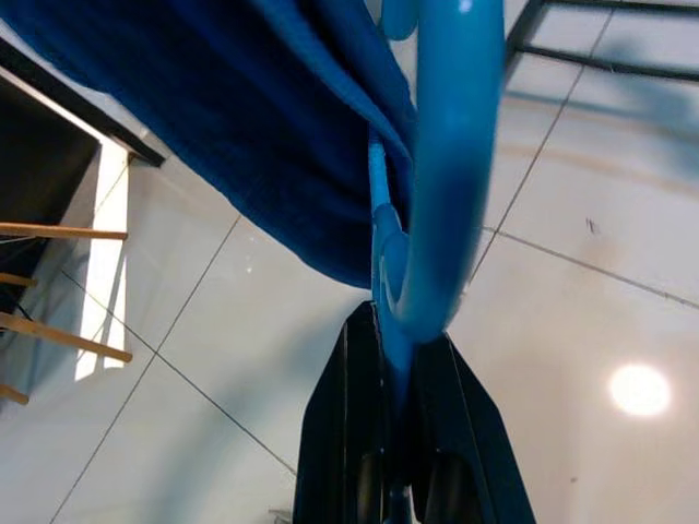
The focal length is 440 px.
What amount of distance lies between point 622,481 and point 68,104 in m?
1.318

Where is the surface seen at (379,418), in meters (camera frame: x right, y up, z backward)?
(0.004, -0.025, -0.067)

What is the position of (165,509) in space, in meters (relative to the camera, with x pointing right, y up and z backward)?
(-0.373, -0.510, -0.891)

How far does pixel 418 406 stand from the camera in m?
0.069

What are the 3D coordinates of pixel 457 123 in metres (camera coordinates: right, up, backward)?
(0.017, 0.021, -0.070)

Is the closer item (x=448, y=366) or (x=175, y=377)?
(x=448, y=366)

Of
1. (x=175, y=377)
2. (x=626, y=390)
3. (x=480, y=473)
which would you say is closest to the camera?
(x=480, y=473)

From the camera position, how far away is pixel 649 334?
0.675m

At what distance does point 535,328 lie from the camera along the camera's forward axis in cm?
73.8

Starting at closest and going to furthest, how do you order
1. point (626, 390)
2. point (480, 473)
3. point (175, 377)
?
point (480, 473) → point (626, 390) → point (175, 377)

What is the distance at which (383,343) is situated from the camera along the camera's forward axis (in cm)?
7.4

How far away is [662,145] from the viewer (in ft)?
2.521

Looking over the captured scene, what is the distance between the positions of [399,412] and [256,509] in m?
0.891

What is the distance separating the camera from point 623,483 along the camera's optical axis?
0.633 m

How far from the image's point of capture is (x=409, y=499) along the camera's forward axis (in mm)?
73

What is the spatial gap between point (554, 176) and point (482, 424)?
0.840m

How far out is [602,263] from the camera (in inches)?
28.75

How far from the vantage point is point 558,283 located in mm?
746

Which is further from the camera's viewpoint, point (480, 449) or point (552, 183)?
point (552, 183)

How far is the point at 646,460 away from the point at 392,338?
2.457 feet

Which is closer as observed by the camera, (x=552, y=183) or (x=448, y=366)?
(x=448, y=366)

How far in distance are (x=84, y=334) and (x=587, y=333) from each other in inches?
45.79

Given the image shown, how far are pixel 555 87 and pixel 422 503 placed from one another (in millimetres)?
962
